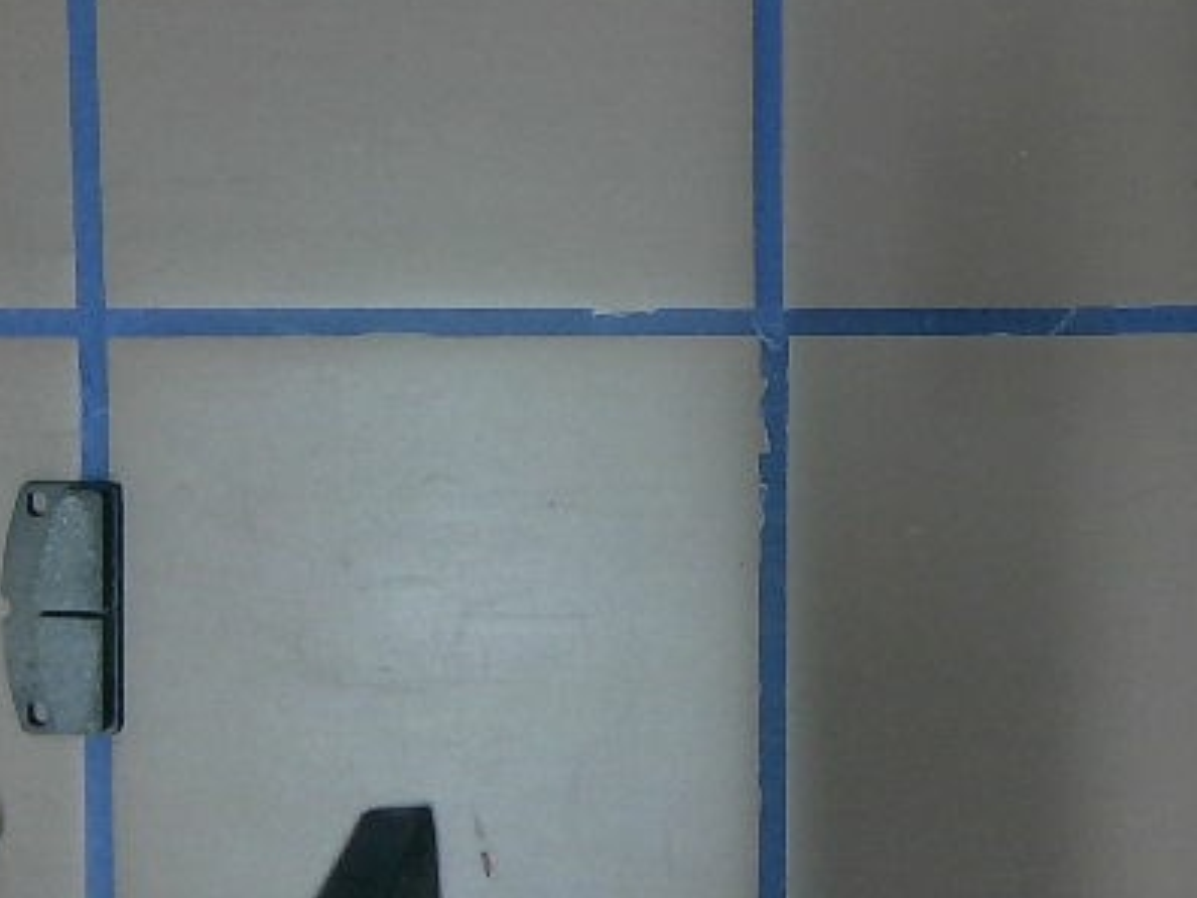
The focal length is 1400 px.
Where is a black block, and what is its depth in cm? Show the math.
Location: (61, 606)
Edges: (60, 482), (65, 736)
Size in pixels = sqrt((65 - 60)^2 + (736 - 482)^2) = 254 px
Actual size: about 9.0 cm
Depth = focal length * actual size / size in pixels = 1400 * 9.0 / 254 = 49.6 cm
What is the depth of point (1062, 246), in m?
0.498
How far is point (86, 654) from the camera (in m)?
0.491
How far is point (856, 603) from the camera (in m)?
0.502
